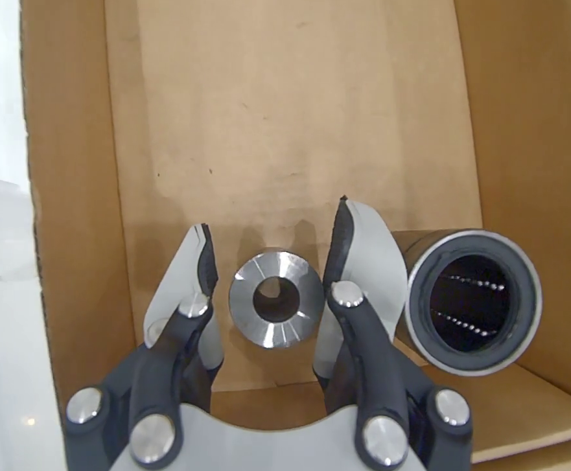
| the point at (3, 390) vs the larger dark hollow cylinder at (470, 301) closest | larger dark hollow cylinder at (470, 301) |
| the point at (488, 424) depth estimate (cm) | 12.4 |
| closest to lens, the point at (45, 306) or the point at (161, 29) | point at (45, 306) |
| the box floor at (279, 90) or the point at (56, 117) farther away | box floor at (279, 90) |
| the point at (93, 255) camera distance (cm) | 13.1 |
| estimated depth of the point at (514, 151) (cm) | 15.1 |
